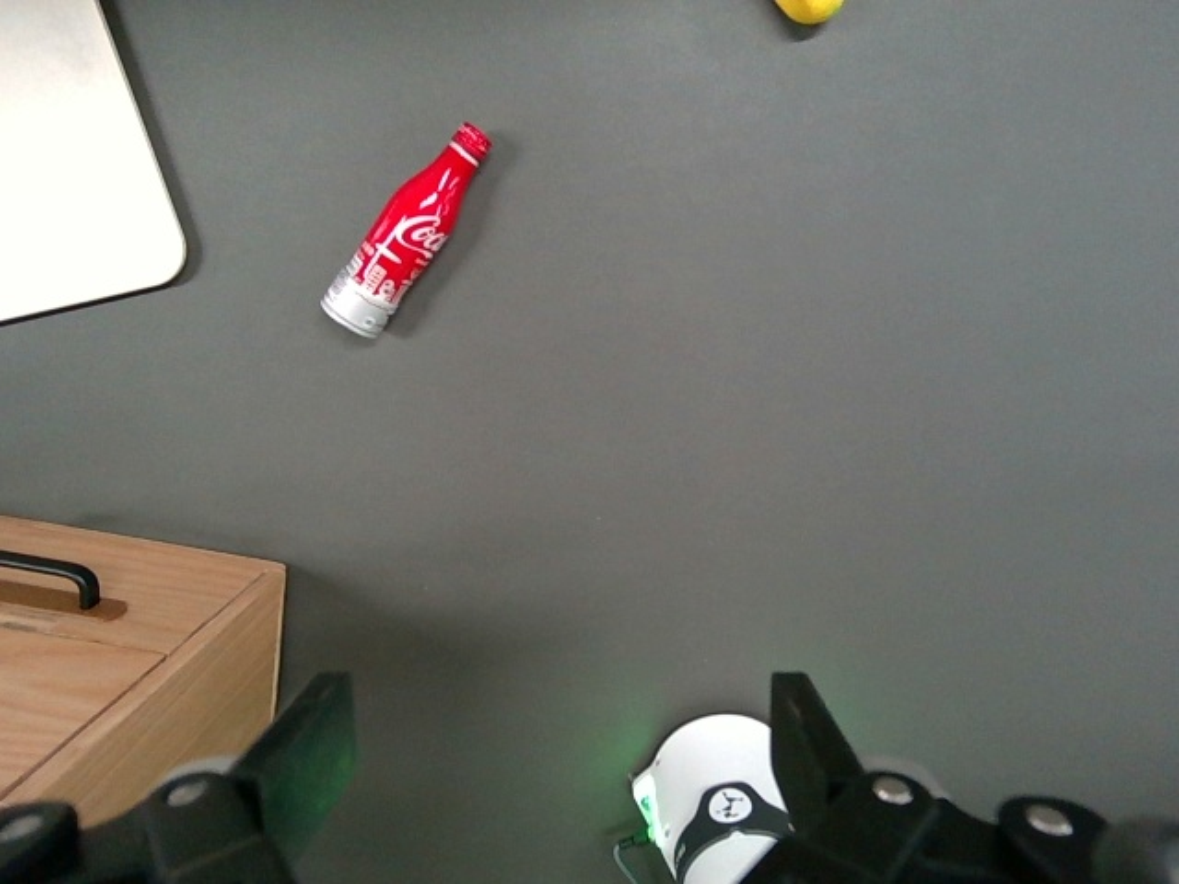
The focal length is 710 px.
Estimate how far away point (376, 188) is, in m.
0.591
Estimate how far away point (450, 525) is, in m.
0.667
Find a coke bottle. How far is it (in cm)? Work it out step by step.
Position in the image: (419, 216)
Edge pixels: (344, 326), (478, 132)
Apparent size = sqrt((478 - 344)^2 + (326 - 132)^2) = 236 px
Physical size ≈ 18.6 cm
Distance from the camera = focal length * physical size / apparent size = 710 * 18.6 / 236 = 56.0 cm
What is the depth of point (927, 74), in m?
0.575
